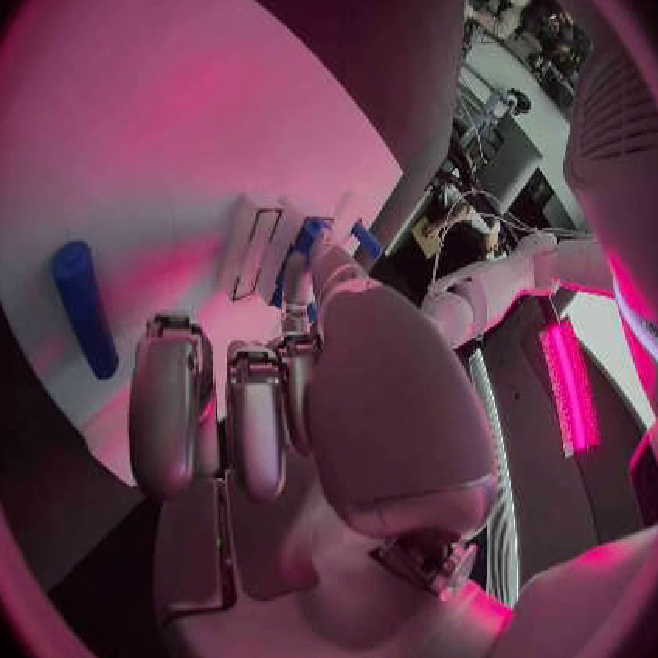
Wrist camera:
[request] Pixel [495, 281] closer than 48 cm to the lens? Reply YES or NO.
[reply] YES.
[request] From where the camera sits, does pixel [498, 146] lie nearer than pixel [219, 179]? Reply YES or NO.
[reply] NO.
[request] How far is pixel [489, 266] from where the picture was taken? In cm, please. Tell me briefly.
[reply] It's 34.0 cm away.
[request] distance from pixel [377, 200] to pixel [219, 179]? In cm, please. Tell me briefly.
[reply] About 24.3 cm, straight-line.
